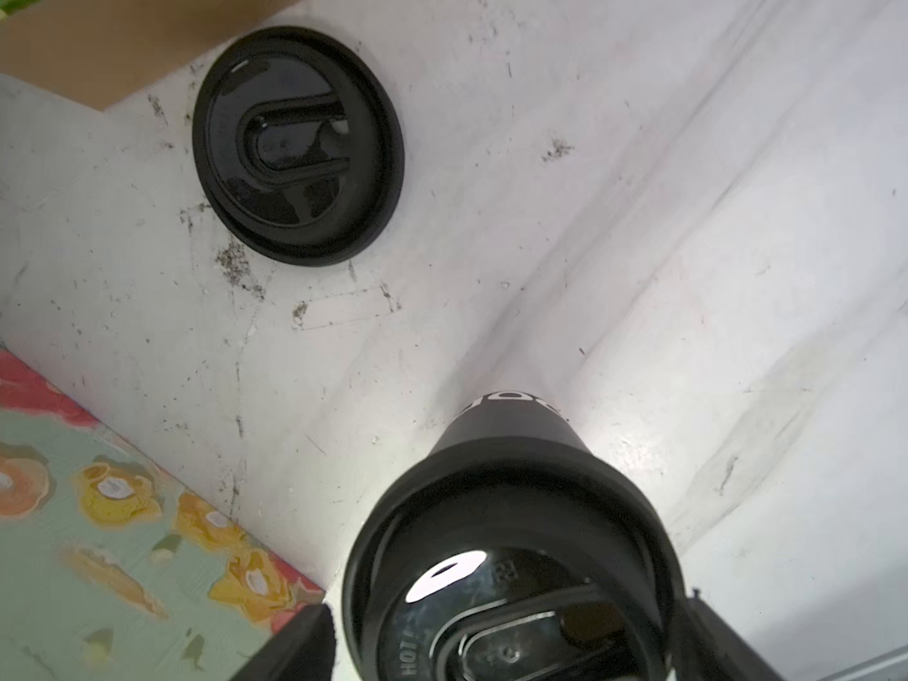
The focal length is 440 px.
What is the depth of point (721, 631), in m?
0.080
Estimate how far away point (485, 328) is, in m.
0.208
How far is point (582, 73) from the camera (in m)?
0.186
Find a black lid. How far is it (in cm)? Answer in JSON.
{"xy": [296, 133], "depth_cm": 17.7}
